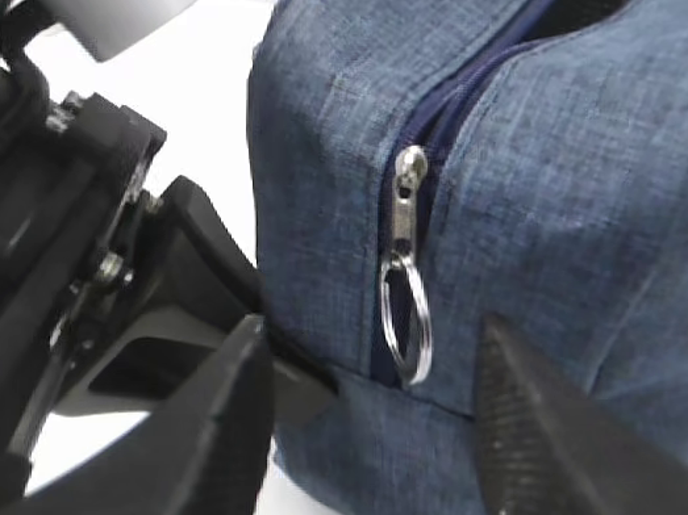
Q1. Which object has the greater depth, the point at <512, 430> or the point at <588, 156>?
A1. The point at <588, 156>.

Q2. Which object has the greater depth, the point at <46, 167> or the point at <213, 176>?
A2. The point at <213, 176>.

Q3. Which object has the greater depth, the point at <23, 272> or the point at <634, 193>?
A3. The point at <23, 272>.

